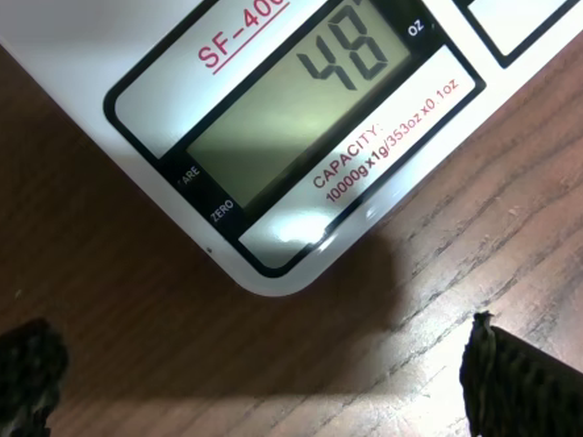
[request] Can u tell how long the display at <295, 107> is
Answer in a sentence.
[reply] I'd say 5.2 centimeters.
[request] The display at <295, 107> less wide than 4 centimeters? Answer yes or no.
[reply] Yes
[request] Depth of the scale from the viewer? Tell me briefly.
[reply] Close to 9.4 centimeters.
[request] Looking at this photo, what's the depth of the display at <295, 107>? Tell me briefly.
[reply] About 9.5 centimeters from the camera.
